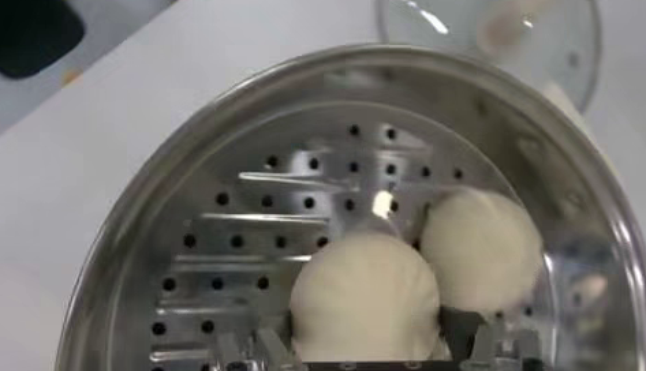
The distance between the lens and point x=361, y=64 is 211mm.
The camera sees point x=546, y=322 at a depth of 290mm.
Along the camera's viewing axis, point x=120, y=77 is 390mm out.
The depth of point x=563, y=74 exceeds that of point x=462, y=168 by 216mm.
Straight-line distance, point x=515, y=313 to point x=120, y=77: 359mm.
Point x=515, y=313 sits 288mm from the camera.
In this image, the depth of point x=148, y=44 is roughly 400mm.
